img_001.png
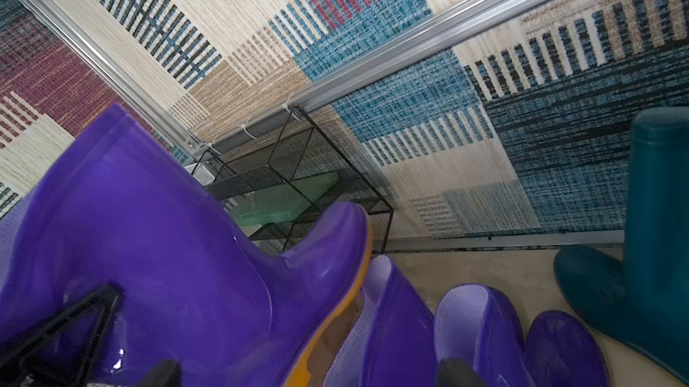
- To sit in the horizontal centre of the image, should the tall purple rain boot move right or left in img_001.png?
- right
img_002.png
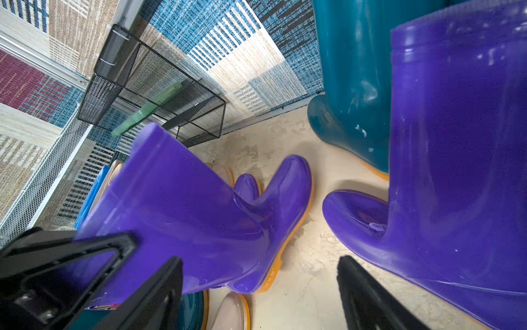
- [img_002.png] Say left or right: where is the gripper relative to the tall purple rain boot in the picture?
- right
